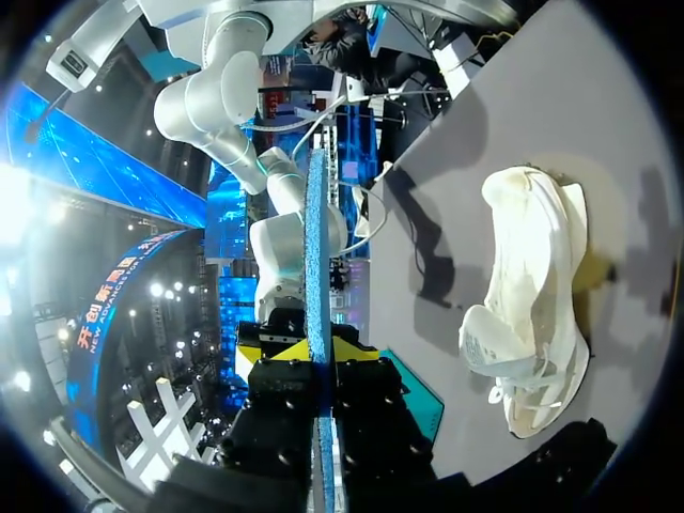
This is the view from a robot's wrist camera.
Input: Along the viewing direction, how far away is the spot at pixel (144, 203)?
[A] 1.8m
[B] 0.5m
[C] 3.3m
[D] 1.0m
Output: [C]
Input: Say the depth of the spot at pixel (196, 255).
[A] 5.8m
[B] 12.1m
[C] 25.5m
Output: [A]
Input: The spot at pixel (497, 404): less than 0.1m from camera?
[A] No
[B] Yes
Output: [A]
Input: What distance is the spot at pixel (223, 253) from the camera at?
[A] 2.2m
[B] 3.3m
Output: [A]
Input: Given 0.22m, is the spot at pixel (467, 293) nearer the camera than that?
[A] No
[B] Yes
Output: [A]
Input: Could you estimate how far the spot at pixel (231, 409) is from the camera?
[A] 3.6m
[B] 5.8m
Output: [B]
